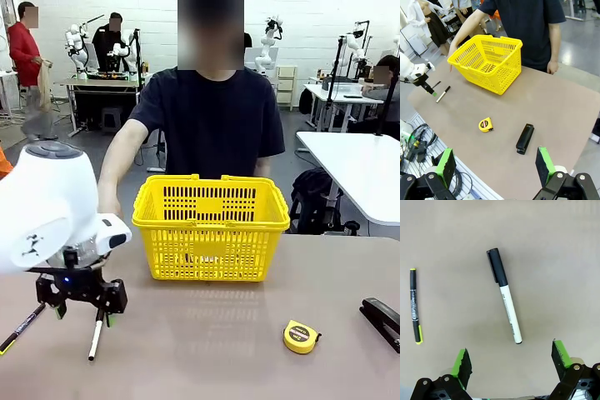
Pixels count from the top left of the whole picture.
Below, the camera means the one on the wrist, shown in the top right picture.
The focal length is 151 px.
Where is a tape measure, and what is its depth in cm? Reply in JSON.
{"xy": [485, 125], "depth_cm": 66.1}
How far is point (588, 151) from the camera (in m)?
1.22
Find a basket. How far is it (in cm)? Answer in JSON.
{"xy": [487, 62], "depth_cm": 95.2}
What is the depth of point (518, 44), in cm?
65.1
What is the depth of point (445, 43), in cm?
234.5
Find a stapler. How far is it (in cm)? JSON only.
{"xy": [525, 138], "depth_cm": 54.9}
